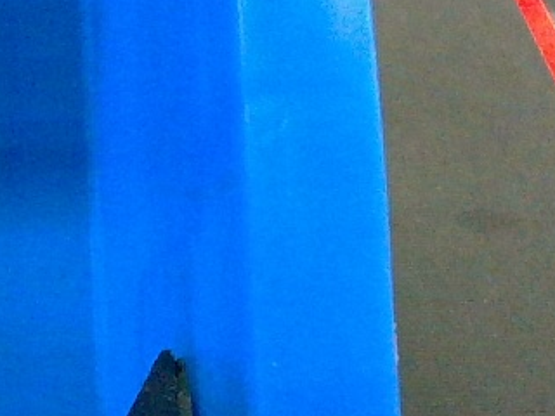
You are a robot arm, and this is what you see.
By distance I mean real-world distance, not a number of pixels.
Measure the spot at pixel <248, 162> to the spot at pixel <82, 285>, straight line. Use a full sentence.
A straight line from the spot at pixel <248, 162> to the spot at pixel <82, 285> would be 15.6cm long.
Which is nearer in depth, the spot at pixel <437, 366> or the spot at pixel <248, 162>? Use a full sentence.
Checking the spot at pixel <437, 366> against the spot at pixel <248, 162>, the one with less depth is the spot at pixel <248, 162>.
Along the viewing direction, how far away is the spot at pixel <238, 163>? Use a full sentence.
The spot at pixel <238, 163> has a depth from the camera of 7.0cm.
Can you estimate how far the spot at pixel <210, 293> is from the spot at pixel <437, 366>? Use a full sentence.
The segment joining the spot at pixel <437, 366> and the spot at pixel <210, 293> has a length of 31.5cm.
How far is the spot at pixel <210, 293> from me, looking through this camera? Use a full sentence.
The estimated depth of the spot at pixel <210, 293> from the camera is 8.3cm.
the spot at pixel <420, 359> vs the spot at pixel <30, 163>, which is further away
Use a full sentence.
Between the spot at pixel <420, 359> and the spot at pixel <30, 163>, the more distant from the lens is the spot at pixel <420, 359>.
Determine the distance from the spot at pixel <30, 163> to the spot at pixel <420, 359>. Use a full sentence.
Going straight from the spot at pixel <30, 163> to the spot at pixel <420, 359> covers 23.4cm.
